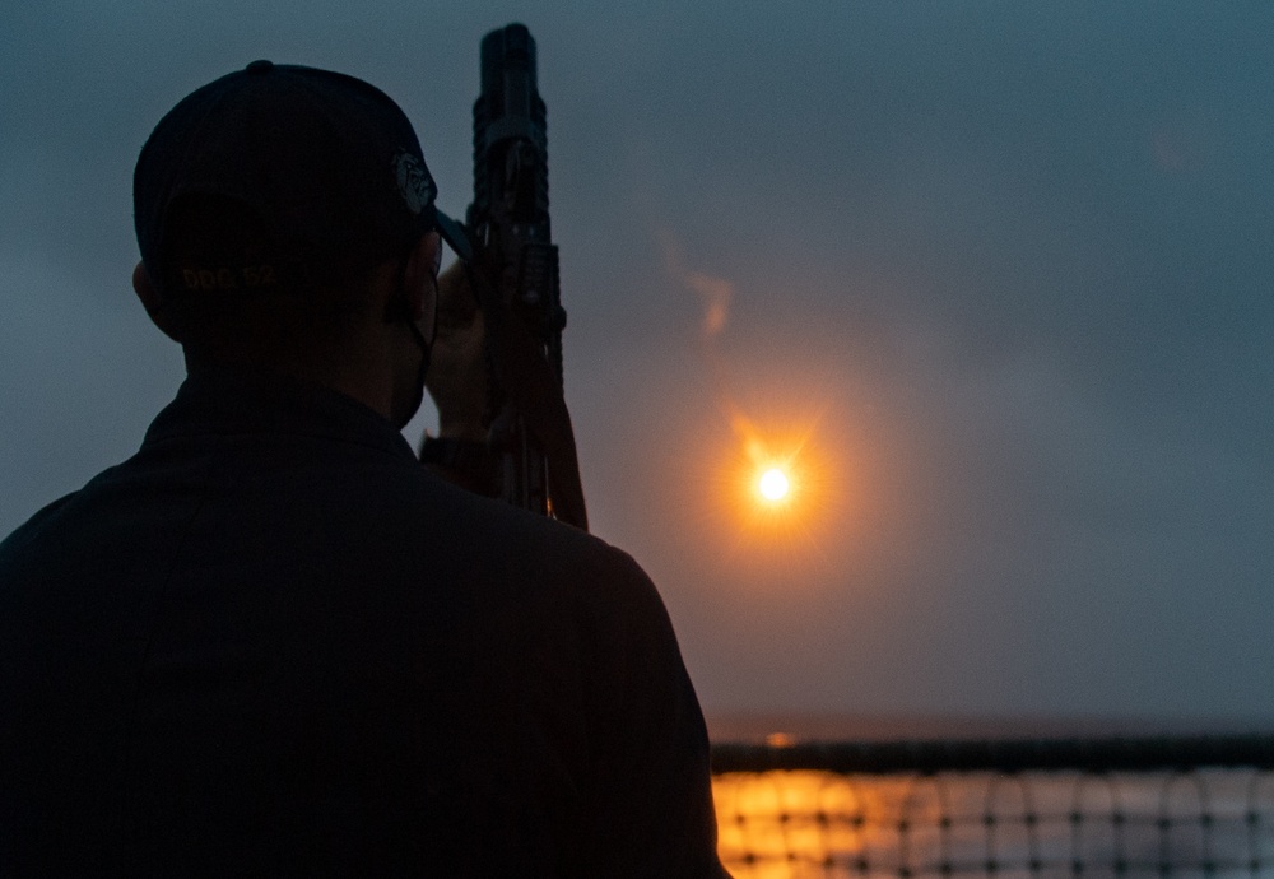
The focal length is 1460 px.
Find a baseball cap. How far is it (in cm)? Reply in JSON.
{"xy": [288, 176], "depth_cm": 92.2}
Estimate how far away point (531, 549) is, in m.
0.864
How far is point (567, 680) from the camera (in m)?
0.854
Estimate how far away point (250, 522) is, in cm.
85.6
